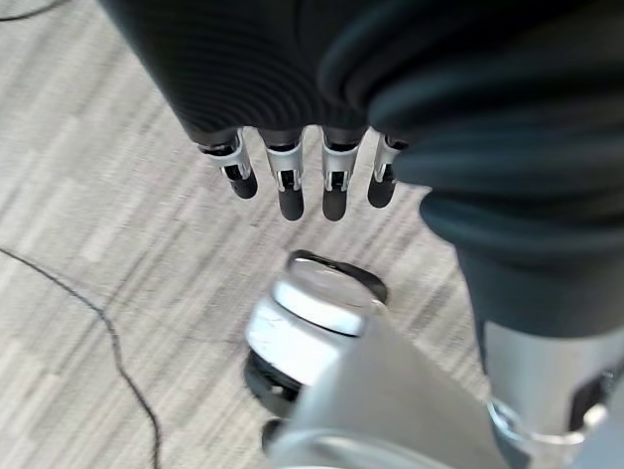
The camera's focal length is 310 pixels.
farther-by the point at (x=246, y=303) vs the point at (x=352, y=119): 42.1 centimetres
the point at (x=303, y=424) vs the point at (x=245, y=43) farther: the point at (x=303, y=424)
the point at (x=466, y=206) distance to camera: 6.2 centimetres
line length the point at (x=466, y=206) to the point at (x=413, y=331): 48.7 centimetres
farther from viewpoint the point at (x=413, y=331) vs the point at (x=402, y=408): the point at (x=413, y=331)
